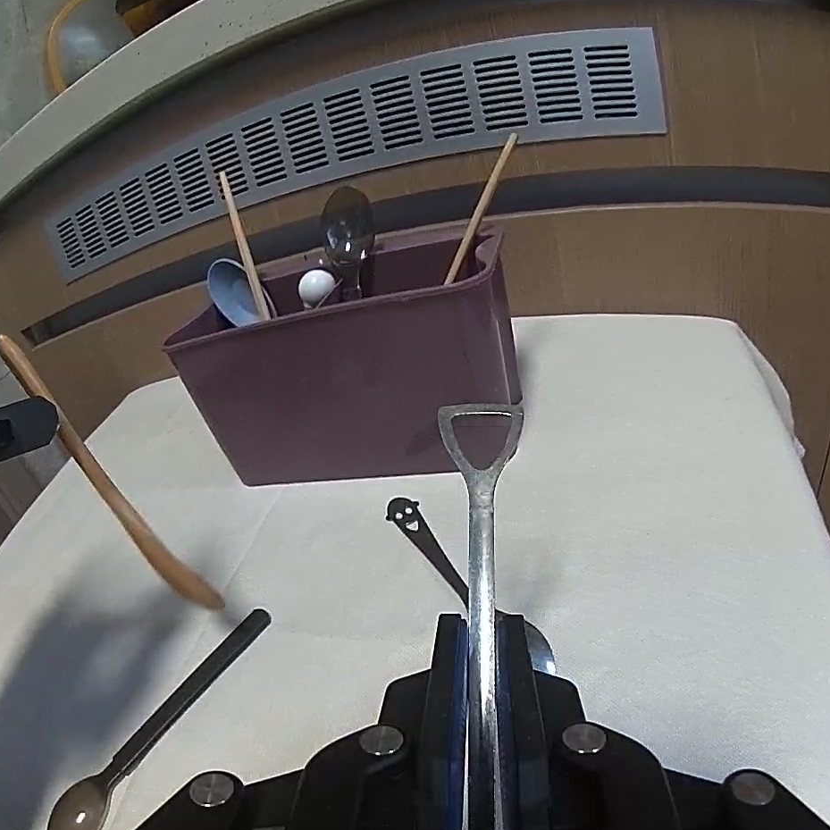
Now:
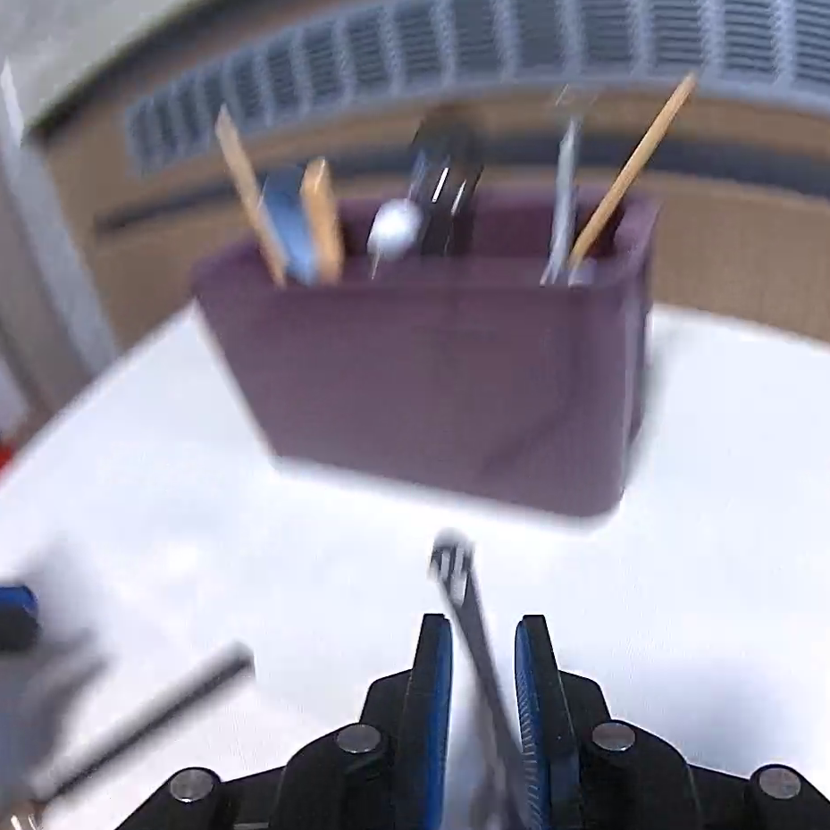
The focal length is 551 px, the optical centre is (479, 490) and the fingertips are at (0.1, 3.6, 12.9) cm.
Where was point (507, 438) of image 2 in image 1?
[422, 421]
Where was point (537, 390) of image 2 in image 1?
[437, 378]
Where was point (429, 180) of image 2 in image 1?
[337, 245]
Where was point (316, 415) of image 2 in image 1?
[275, 438]
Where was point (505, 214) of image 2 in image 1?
[396, 256]
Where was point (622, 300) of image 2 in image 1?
[486, 296]
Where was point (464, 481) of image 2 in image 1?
[395, 464]
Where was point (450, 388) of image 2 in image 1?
[372, 392]
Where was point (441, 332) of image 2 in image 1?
[362, 346]
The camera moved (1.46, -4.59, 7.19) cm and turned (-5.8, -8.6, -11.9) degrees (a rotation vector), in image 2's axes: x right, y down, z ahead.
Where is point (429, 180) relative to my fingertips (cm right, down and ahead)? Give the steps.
In image 1: (337, 245)
Lens distortion: too large to triangulate
Depth by eye ≈ 19.9 cm
Right of the camera ≈ -2.1 cm
Down from the camera ≈ -12.7 cm
From the fingertips = (right, down, depth) - fingertips = (-2.1, -12.7, 19.9) - (0.1, 3.6, 12.9) = (-2.2, -16.3, 7.0) cm
Between the fingers? no
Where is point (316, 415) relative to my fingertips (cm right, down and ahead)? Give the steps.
In image 1: (275, 438)
Lens distortion: small
Without the rotation = (275, 438) rotated by (5.8, 8.6, 11.9) degrees = (382, 353)
Disparity in x = 382 - 316 = 66 px
Pixels from centre = 382 - 479 = -97 px
Depth = (focal length × move right - pixels from centre × move ahead) / disparity = (551 × 1.46 - (-97) × 7.19) / 66 = (804.46 - (-697.43)) / 66 = 1501.89 / 66 = 22.8 cm
Right of the camera ≈ -7.0 cm
Down from the camera ≈ -3.2 cm
From the fingertips = (right, down, depth) - fingertips = (-7.0, -3.2, 22.8) - (0.1, 3.6, 12.9) = (-7.1, -6.8, 9.9) cm
Between the fingers? no
